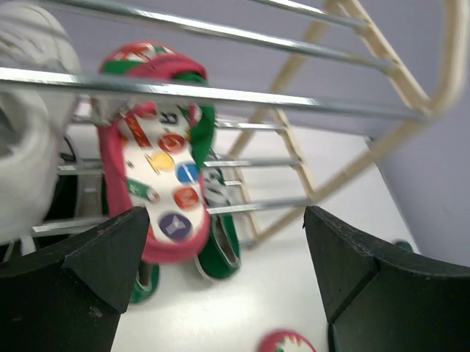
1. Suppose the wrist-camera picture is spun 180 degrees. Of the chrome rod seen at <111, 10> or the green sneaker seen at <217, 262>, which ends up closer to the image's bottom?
the chrome rod
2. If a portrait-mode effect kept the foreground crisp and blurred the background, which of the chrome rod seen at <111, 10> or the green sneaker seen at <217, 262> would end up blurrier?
the green sneaker
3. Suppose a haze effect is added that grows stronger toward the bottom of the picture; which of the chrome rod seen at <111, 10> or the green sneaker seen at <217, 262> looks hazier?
the green sneaker
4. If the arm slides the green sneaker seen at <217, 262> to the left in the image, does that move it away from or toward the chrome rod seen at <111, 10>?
toward
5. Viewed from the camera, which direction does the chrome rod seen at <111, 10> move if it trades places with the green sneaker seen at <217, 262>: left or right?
right
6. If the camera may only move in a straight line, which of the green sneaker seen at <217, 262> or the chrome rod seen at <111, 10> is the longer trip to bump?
the green sneaker
